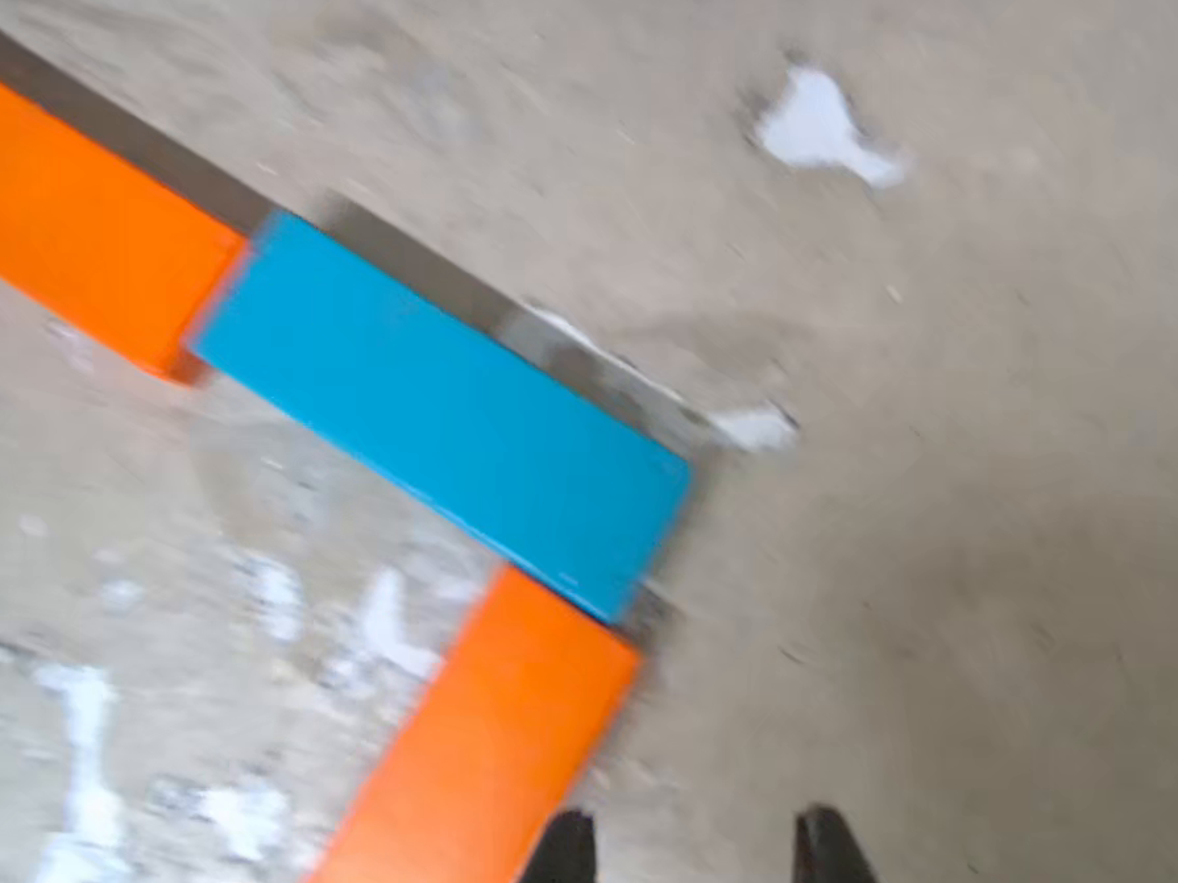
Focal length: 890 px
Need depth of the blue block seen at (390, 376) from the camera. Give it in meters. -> The depth of the blue block seen at (390, 376) is 0.16 m.
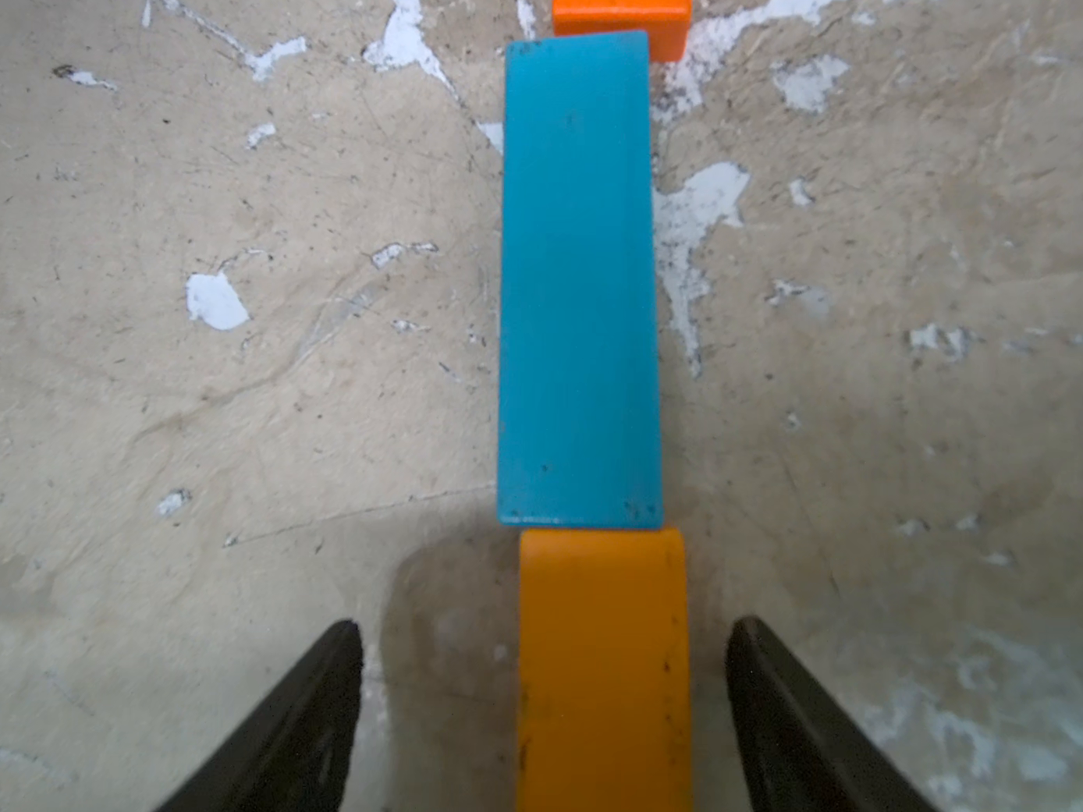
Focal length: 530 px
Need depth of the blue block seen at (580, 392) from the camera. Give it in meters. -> The depth of the blue block seen at (580, 392) is 0.09 m.
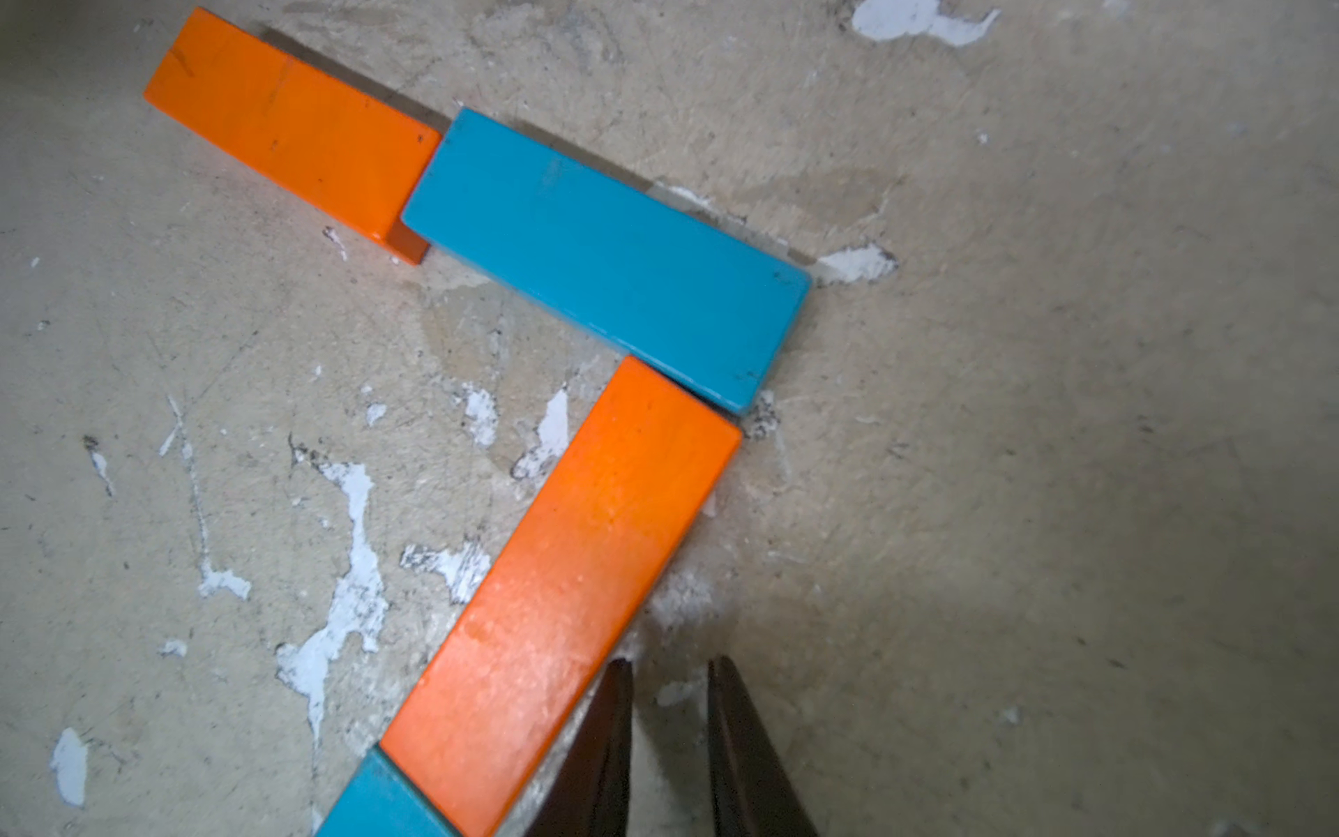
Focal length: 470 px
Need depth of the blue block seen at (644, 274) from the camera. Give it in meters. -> The depth of the blue block seen at (644, 274) is 0.10 m.
